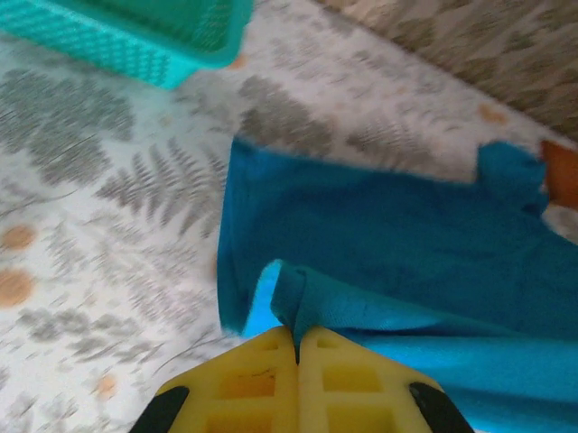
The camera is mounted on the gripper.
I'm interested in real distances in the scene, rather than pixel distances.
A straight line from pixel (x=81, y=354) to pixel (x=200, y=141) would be 22 centimeters long.
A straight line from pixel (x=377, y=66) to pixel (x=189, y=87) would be 28 centimeters long.
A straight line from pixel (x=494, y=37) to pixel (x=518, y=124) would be 20 centimeters long.
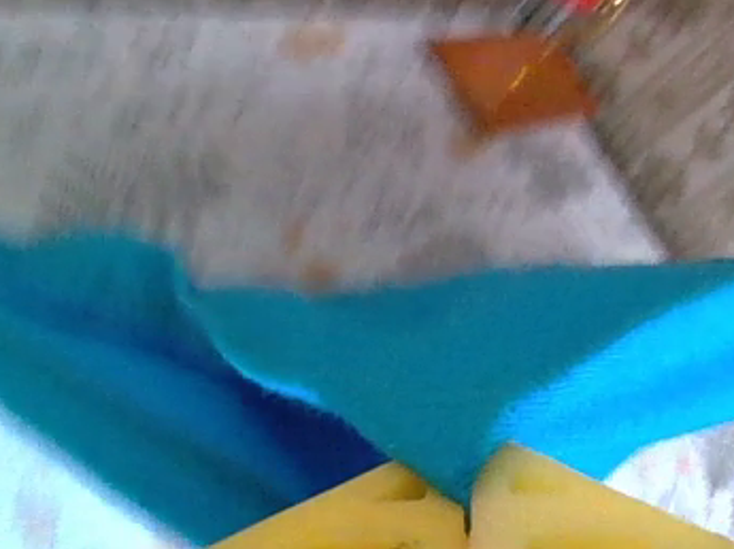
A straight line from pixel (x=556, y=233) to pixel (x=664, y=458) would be 23 centimeters long.
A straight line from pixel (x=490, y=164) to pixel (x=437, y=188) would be 9 centimeters long.
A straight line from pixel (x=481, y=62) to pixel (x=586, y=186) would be 18 centimeters long.
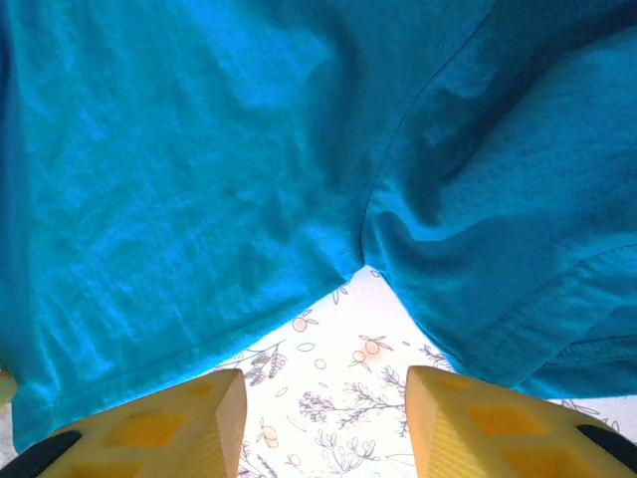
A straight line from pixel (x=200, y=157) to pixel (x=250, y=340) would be 10 centimeters long.
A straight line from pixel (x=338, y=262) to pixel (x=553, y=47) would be 12 centimeters long.
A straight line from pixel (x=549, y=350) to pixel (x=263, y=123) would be 16 centimeters long.
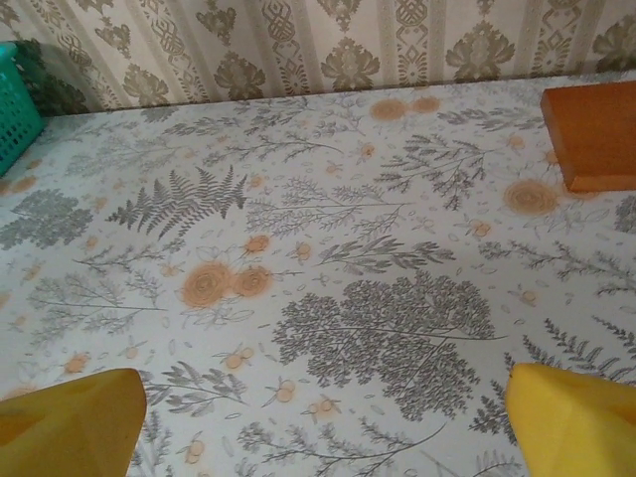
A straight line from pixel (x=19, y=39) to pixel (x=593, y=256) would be 68 centimeters long.
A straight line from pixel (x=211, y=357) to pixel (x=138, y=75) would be 41 centimeters long.
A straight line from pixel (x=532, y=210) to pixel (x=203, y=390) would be 29 centimeters long.
